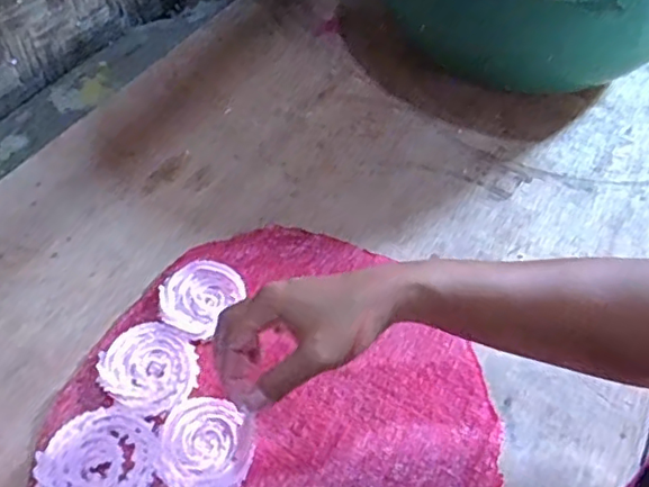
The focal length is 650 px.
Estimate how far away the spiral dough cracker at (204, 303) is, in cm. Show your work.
Edges: (224, 264), (171, 326)
Physical size ≈ 7.3 cm
Size in pixels = √((224 − 171)² + (326 − 264)²) = 82 px
Depth = focal length × physical size ÷ size in pixels = 650 × 7.3 ÷ 82 = 57.9 cm
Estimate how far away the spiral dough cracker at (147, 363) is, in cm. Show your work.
Edges: (96, 369), (199, 369)
Physical size ≈ 8.5 cm
Size in pixels = 199 − 96 = 103 px
Depth = focal length × physical size ÷ size in pixels = 650 × 8.5 ÷ 103 = 53.6 cm
